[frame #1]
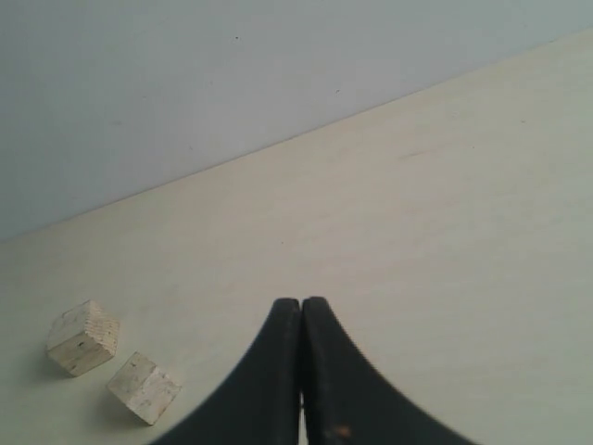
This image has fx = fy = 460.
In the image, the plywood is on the right.
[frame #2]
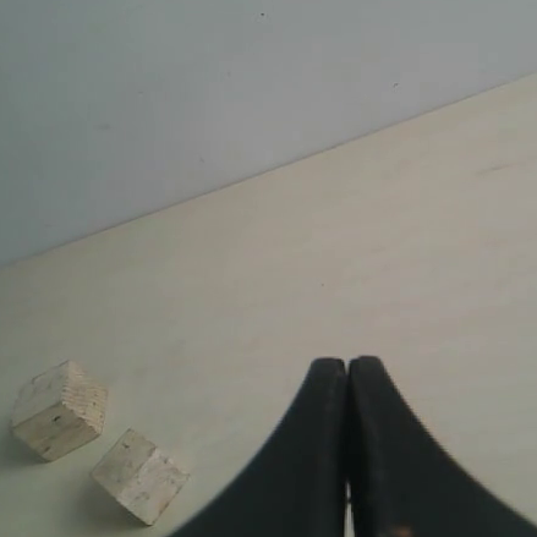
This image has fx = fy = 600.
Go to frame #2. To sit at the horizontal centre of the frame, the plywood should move left.
